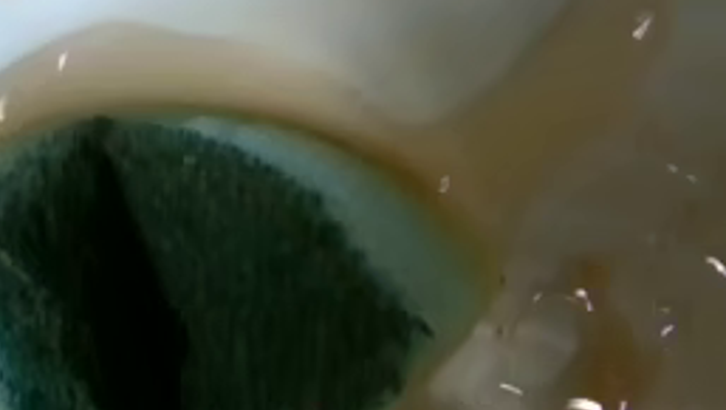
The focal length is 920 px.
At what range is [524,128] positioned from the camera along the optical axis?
0.296ft

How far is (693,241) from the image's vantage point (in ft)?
0.329

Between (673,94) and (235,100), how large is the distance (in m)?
0.041

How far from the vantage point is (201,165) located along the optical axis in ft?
0.264

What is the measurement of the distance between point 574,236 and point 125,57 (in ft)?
0.156

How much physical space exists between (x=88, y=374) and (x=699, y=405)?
0.222 feet

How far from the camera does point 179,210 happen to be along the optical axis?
0.081 m

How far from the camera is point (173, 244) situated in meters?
0.081

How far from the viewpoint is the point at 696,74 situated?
0.297 ft

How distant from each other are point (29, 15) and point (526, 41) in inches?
1.77

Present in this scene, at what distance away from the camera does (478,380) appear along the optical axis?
103 mm

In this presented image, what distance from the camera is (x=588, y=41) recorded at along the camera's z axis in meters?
0.087

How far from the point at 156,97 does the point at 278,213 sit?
0.050ft

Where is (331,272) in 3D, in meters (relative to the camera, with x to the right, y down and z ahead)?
(-0.003, 0.006, 0.084)

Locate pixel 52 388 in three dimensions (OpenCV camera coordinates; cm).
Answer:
(-2.6, 1.6, 7.6)

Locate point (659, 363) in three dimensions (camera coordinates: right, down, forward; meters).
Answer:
(0.030, 0.016, 0.107)

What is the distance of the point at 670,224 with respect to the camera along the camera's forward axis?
9.9 centimetres

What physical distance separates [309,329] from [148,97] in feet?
0.083
